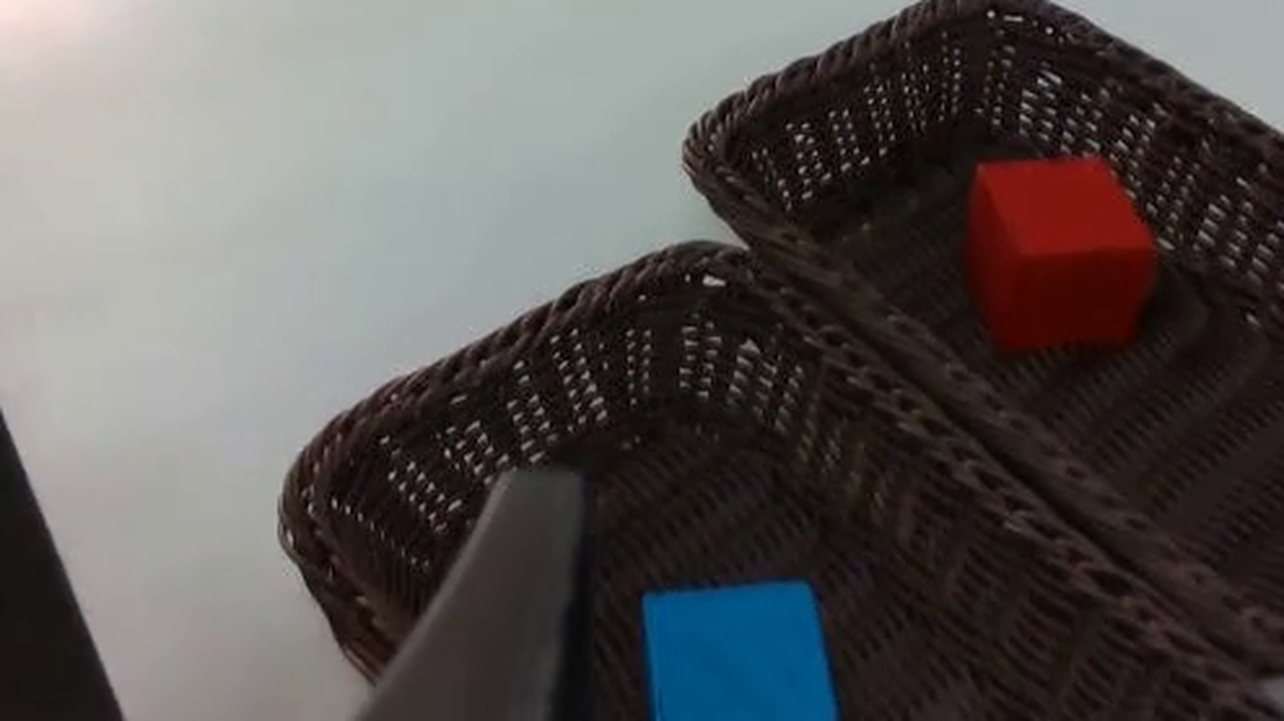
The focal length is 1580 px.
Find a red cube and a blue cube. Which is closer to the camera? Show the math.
Red cube: pixel (1057, 245), depth ≈ 54.9 cm
Blue cube: pixel (740, 652), depth ≈ 43.7 cm
Depths: 43.7 < 54.9
Closer to the camera: blue cube
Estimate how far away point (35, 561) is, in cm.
142.1
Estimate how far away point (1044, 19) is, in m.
0.651
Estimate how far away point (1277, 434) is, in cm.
55.3
